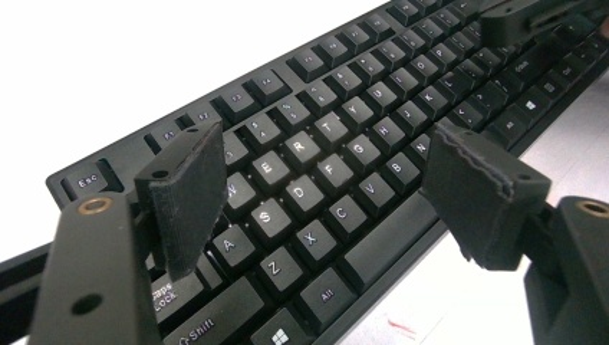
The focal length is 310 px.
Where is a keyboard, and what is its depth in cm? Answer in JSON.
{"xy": [328, 226], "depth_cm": 13.9}
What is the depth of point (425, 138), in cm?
16.3
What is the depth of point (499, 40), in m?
0.17
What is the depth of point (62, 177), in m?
0.13
